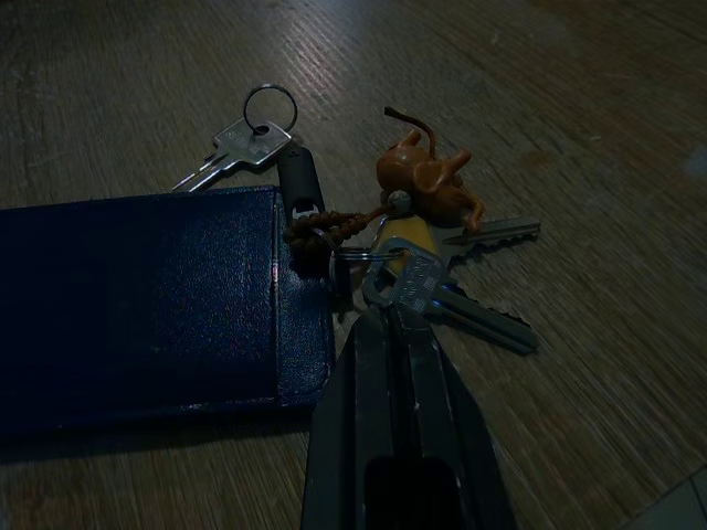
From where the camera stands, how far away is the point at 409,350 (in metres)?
0.081

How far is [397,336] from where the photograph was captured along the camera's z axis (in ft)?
0.287

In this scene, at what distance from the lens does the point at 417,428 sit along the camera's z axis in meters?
0.068

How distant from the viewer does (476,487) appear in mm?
62

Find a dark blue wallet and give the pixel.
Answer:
(143, 298)

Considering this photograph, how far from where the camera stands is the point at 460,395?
0.244 feet

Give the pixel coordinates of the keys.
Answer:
[436, 276]

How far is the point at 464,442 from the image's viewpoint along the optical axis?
2.64 inches

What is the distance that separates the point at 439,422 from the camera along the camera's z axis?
0.068 metres

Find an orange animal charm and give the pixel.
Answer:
[430,177]

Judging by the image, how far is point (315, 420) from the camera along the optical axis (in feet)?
0.239
